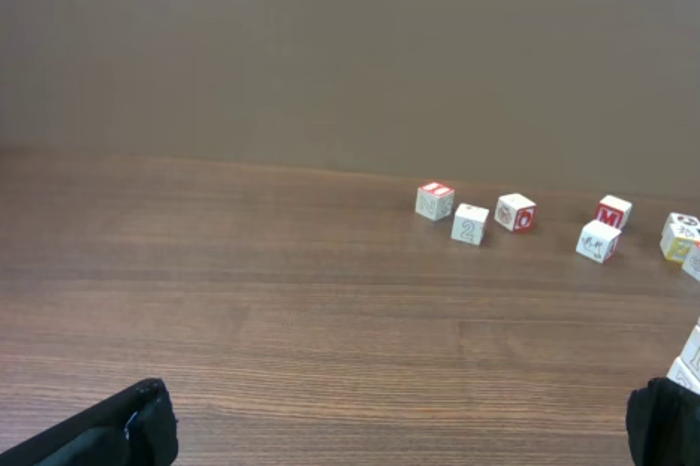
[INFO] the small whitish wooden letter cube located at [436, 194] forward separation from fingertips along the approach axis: 42 centimetres
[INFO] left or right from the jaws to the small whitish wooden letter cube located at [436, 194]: Right
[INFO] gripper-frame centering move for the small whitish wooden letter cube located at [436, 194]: Right 3 centimetres and down 12 centimetres
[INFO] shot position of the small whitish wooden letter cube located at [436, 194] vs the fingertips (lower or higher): Higher
